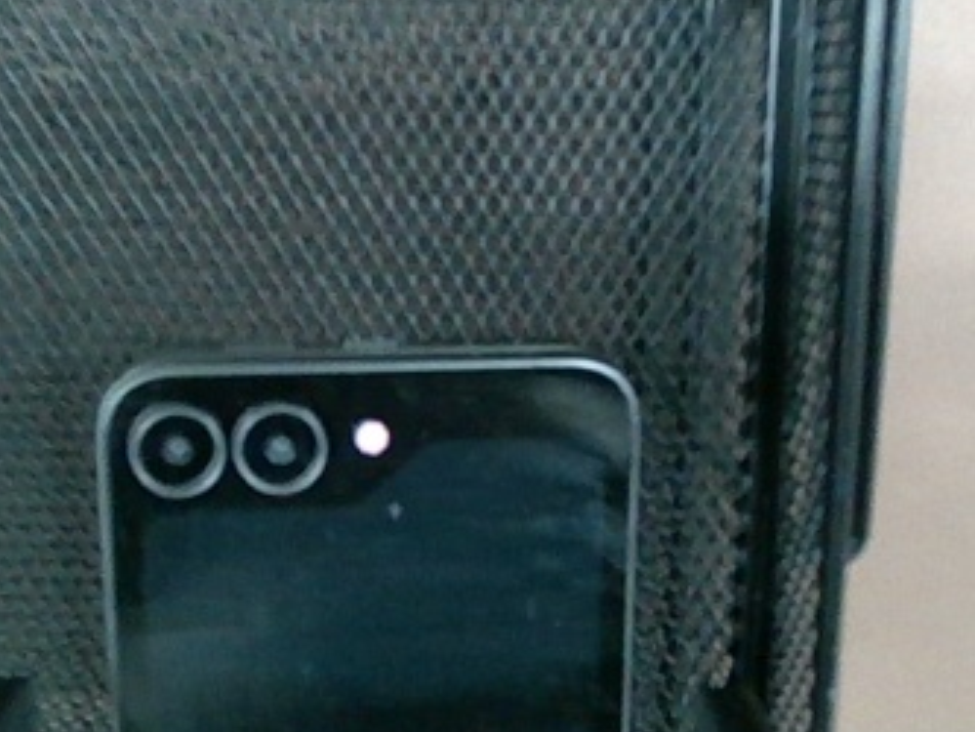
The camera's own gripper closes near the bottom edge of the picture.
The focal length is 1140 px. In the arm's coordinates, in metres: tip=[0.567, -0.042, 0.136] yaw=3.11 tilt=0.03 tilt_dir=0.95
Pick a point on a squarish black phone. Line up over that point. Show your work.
Squarish black phone: pixel (373, 639)
Going straight down, the gripper lands at: (382, 660)
Gap right in the picture ~ -0.002 m
Gap up in the picture ~ 0.003 m
Picture right, in the arm's axes = (cos(yaw), sin(yaw)) = (cos(3.11), sin(3.11)) = (-1.000, 0.032)
Picture up, in the arm's axes = (-sin(yaw), cos(yaw)) = (-0.032, -1.000)
Move = gap right * picture right + gap up * picture up = -0.002 * (-1.000, 0.032) + 0.003 * (-0.032, -1.000) = (0.002, -0.003) m
Target = tip + move = (0.567, -0.042) + (0.002, -0.003) = (0.569, -0.045) m
Length of the move = sqrt(0.002**2 + (-0.003)**2) = 0.004 m
Lined up already (within 0.02 m)? 0.004 < 0.02, so yes
